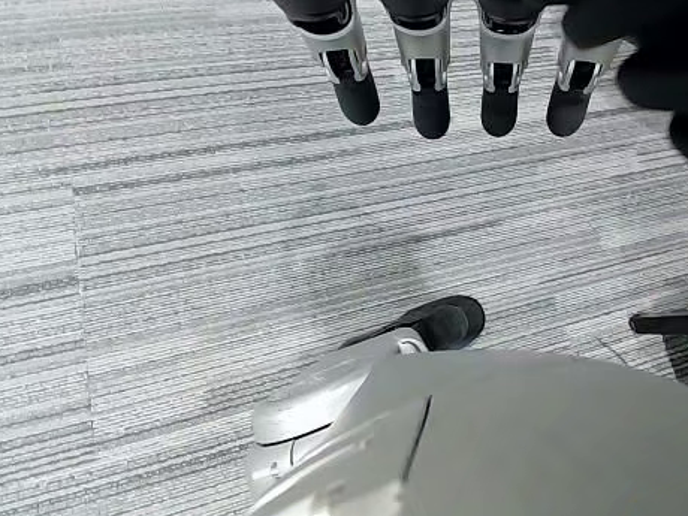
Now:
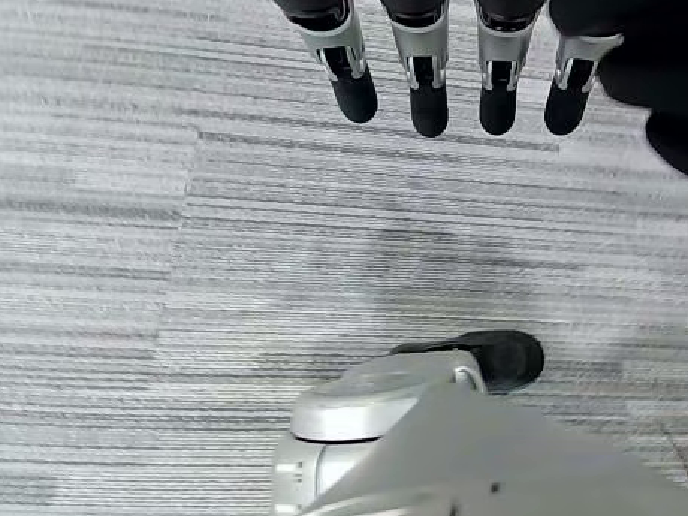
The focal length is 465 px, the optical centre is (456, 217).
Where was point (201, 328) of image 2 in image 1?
[135, 385]
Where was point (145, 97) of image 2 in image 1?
[3, 167]
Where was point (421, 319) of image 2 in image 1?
[359, 312]
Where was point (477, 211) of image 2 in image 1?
[389, 197]
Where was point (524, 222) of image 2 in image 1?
[435, 195]
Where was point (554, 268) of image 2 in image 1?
[474, 230]
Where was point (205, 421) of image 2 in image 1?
[167, 471]
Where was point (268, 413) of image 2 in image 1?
[230, 444]
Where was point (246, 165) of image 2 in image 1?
[135, 209]
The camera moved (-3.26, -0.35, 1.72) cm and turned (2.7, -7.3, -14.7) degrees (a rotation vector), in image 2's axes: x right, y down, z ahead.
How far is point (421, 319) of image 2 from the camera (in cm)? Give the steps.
In image 1: (359, 312)
Lens distortion: small
With the camera's turn undone = (359, 312) rotated by (-2.7, 7.3, 14.7) degrees = (395, 313)
Parallax in x = 395 − 421 = -26 px
Pixels from centre = 395 − 456 = -61 px
Depth = (focal length × move right − pixels from centre × move ahead) ÷ parallax = (465 × (-3.26) − (-61) × 1.72) ÷ (-26) = (-1515.9 − (-104.92)) ÷ (-26) = -1410.98 ÷ (-26) = 54.3 cm
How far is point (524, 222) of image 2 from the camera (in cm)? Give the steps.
In image 1: (435, 195)
Lens distortion: small
With the camera's turn undone = (435, 195) rotated by (-2.7, 7.3, 14.7) degrees = (497, 220)
Parallax in x = 497 − 524 = -27 px
Pixels from centre = 497 − 456 = 41 px
Depth = (focal length × move right − pixels from centre × move ahead) ÷ parallax = (465 × (-3.26) − 41 × 1.72) ÷ (-27) = (-1515.9 − 70.52) ÷ (-27) = -1586.42 ÷ (-27) = 58.8 cm
